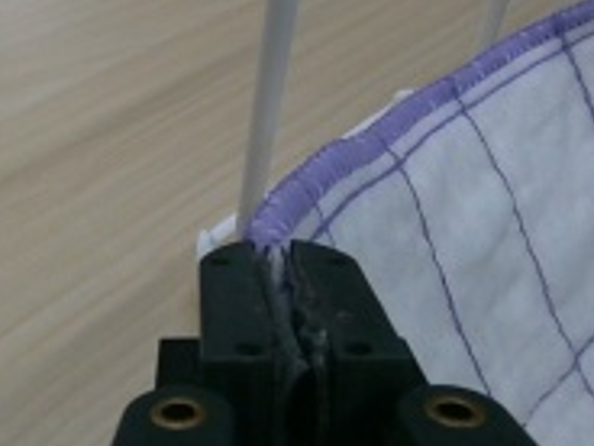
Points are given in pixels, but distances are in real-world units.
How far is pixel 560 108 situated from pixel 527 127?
0.044ft

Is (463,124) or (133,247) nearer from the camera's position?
(463,124)

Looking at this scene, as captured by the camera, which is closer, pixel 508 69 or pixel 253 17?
pixel 508 69

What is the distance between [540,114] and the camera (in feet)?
0.702

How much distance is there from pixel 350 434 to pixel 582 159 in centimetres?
17.0

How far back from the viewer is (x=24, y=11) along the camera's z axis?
40.9cm

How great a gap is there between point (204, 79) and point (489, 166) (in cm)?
21.3

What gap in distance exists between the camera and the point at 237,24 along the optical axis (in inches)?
16.61

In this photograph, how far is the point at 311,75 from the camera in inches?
15.40

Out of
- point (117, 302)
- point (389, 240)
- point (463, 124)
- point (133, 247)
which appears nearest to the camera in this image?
point (389, 240)

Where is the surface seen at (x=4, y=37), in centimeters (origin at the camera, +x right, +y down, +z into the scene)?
(-16.7, -10.6, 38.6)

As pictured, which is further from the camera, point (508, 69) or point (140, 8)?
point (140, 8)

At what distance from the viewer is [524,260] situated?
0.696 ft

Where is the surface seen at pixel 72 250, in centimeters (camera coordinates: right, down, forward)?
(-9.3, 1.1, 28.1)

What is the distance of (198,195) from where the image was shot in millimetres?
313

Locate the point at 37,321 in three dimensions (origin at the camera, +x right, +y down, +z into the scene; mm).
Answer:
(-98, 37, 254)

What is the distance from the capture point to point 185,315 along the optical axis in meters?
0.267

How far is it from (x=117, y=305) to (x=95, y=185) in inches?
2.73

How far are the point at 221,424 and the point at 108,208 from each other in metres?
0.246

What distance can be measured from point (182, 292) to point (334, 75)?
0.174m

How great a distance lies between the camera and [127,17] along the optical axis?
415 mm

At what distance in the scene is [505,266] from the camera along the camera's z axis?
20.5 cm

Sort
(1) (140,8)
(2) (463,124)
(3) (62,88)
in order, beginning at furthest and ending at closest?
(1) (140,8)
(3) (62,88)
(2) (463,124)
